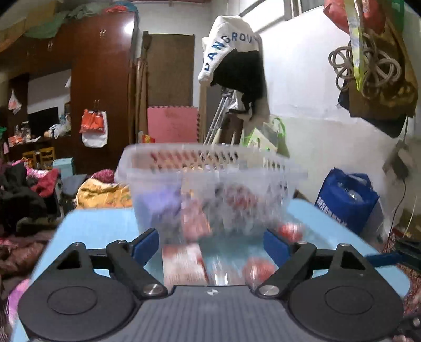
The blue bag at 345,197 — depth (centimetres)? Roughly 60.2 cm.
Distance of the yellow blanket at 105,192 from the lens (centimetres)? Roughly 101.7 cm.
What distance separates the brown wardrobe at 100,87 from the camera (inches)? Roughly 71.7 in.
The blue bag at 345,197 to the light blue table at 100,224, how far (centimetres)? Roughly 75.4 cm.
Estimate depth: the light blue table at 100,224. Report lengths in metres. Roughly 0.316 m.
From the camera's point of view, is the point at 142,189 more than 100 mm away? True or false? True.
